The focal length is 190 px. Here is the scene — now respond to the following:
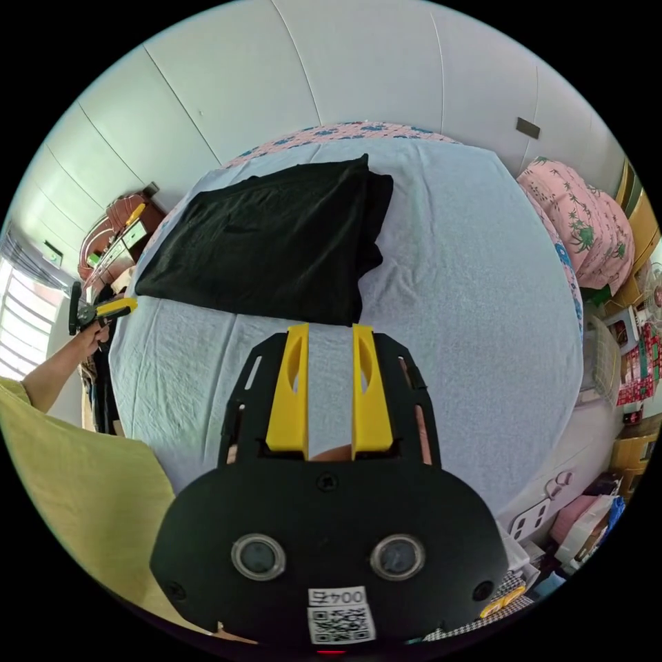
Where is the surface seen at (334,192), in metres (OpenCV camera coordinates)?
(0.003, -0.286, 0.323)

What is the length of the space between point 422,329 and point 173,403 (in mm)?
493

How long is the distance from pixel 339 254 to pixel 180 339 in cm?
38.4

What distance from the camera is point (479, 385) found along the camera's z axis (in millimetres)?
216

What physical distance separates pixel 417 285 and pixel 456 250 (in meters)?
0.11

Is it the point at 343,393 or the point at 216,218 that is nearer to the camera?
the point at 343,393

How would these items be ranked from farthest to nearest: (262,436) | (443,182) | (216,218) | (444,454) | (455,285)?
(216,218) → (443,182) → (455,285) → (444,454) → (262,436)

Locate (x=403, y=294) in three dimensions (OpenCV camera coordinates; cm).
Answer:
(10.8, -6.2, 27.8)

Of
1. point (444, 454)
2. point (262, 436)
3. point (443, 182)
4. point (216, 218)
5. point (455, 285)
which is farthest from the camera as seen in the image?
point (216, 218)

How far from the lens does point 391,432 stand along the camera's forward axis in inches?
2.49

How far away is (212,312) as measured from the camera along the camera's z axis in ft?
1.15

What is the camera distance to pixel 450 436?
0.676 feet

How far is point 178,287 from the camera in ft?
1.22

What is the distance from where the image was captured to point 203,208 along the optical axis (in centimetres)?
47.7

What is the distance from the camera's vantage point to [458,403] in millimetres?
216

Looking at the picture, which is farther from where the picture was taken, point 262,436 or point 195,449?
point 195,449

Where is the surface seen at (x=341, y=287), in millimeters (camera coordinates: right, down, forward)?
(13, -67, 264)

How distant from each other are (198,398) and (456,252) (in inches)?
21.36

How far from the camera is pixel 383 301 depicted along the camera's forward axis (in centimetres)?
28.2

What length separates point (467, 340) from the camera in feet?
0.78

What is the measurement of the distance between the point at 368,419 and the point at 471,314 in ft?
0.90

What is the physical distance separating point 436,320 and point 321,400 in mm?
202

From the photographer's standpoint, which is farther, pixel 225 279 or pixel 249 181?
pixel 249 181
